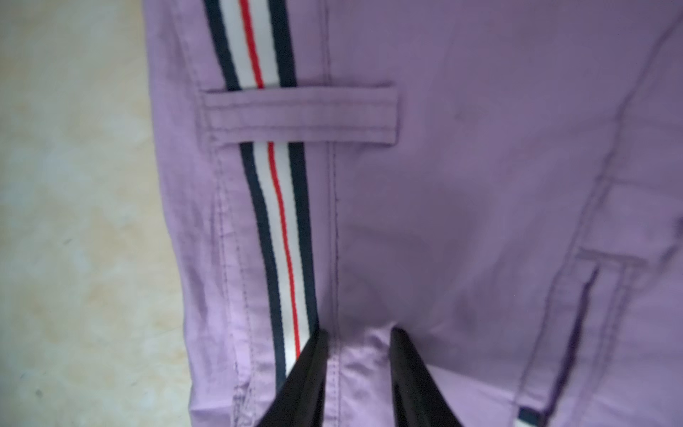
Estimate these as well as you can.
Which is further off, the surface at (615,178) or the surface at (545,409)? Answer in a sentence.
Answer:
Of the surface at (615,178) and the surface at (545,409), the one with the larger depth is the surface at (545,409).
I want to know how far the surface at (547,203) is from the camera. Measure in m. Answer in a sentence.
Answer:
The estimated depth of the surface at (547,203) from the camera is 0.076m.
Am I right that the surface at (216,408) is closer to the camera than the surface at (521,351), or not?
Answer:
no
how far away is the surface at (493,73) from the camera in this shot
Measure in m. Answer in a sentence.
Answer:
The surface at (493,73) appears at a camera distance of 0.069m.
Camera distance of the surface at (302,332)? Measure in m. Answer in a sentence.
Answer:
The surface at (302,332) appears at a camera distance of 0.100m.
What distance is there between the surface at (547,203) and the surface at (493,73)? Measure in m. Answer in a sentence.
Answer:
distance from the surface at (547,203) to the surface at (493,73) is roughly 0.041m
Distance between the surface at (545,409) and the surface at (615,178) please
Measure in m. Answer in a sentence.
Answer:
The 3D distance between the surface at (545,409) and the surface at (615,178) comes to 0.082m.
